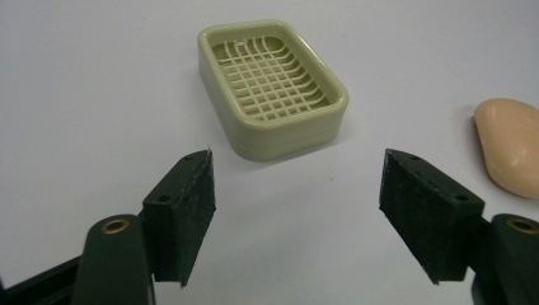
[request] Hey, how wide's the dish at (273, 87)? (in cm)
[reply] 9.0
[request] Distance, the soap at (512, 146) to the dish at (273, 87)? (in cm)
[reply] 17.6
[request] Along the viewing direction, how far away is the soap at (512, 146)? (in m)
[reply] 0.191
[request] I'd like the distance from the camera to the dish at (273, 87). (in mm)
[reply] 219
